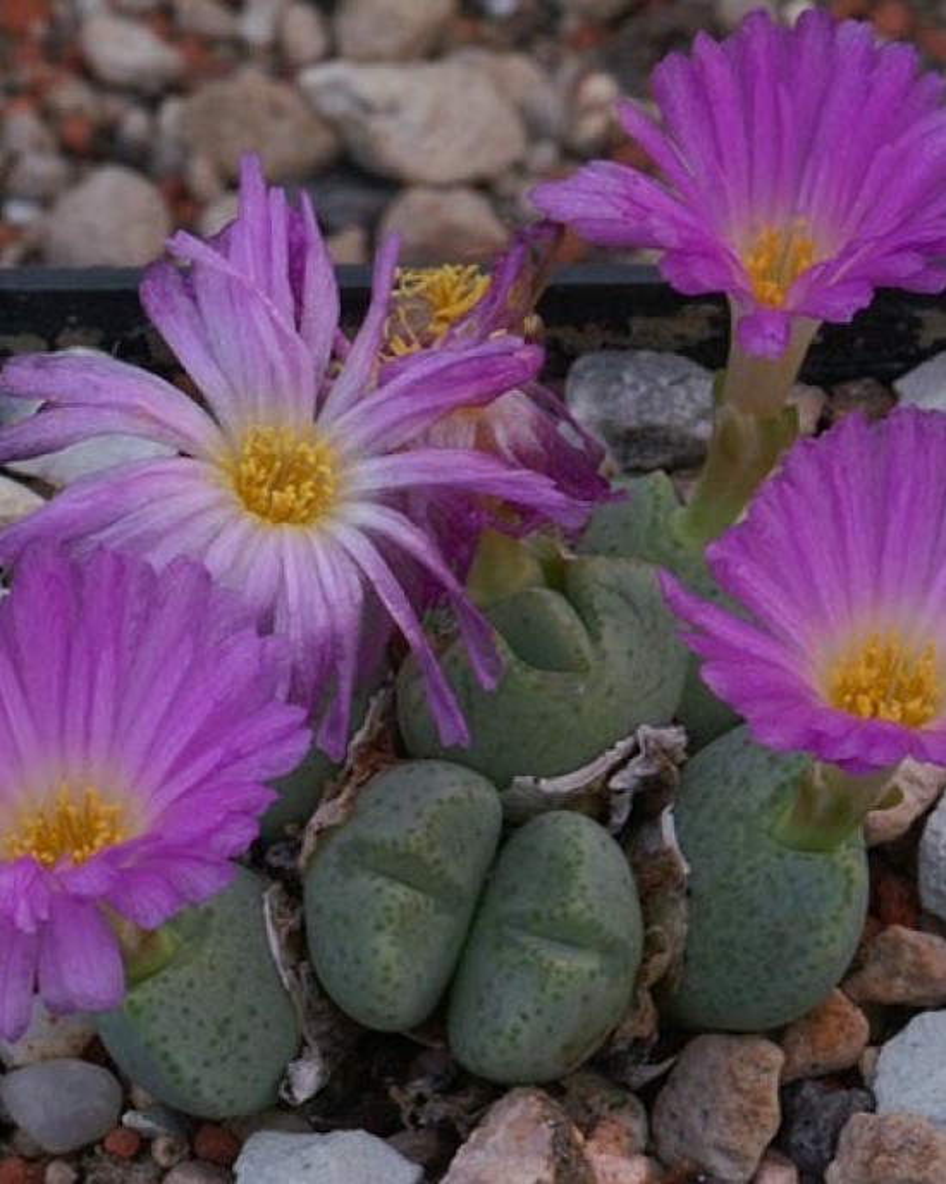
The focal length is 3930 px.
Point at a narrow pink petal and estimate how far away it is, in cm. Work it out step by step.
Pixel: (410, 632)
Edges: (351, 527), (465, 742)
Size in pixels = √((465 − 351)² + (742 − 527)²) = 243 px
True size ≈ 1.4 cm
Depth = focal length × true size ÷ size in pixels = 3930 × 1.4 ÷ 243 = 22.6 cm
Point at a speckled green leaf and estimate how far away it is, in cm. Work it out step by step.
Pixel: (757, 897)
Edges: (740, 728), (771, 1024)
Size in pixels = √((771 − 740)² + (1024 − 728)²) = 298 px
True size ≈ 1.9 cm
Depth = focal length × true size ÷ size in pixels = 3930 × 1.9 ÷ 298 = 25.1 cm
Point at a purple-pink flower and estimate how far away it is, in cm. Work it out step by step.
Pixel: (508, 415)
Edges: (466, 264), (525, 532)
Size in pixels = √((525 − 466)² + (532 − 264)²) = 274 px
True size ≈ 1.7 cm
Depth = focal length × true size ÷ size in pixels = 3930 × 1.7 ÷ 274 = 24.4 cm
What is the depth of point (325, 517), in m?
0.234
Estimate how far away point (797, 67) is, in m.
0.244
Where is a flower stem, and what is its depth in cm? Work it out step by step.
Pixel: (731, 468)
Edges: (687, 546), (786, 407)
Size in pixels = √((786 − 687)² + (546 − 407)²) = 171 px
True size ≈ 1.1 cm
Depth = focal length × true size ÷ size in pixels = 3930 × 1.1 ÷ 171 = 25.3 cm
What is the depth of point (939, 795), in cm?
27.3
